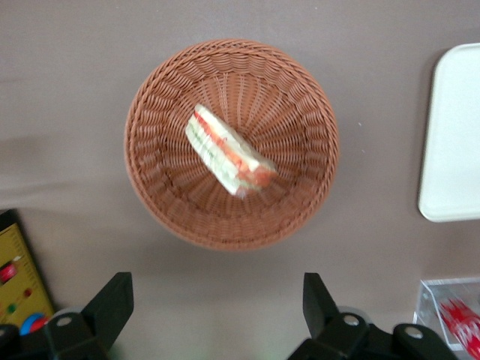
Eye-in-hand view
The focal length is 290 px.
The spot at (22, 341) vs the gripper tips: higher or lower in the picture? lower
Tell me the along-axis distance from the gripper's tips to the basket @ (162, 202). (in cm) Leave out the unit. 28
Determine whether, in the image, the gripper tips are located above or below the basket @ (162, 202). below
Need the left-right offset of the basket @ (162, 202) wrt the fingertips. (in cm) left 11
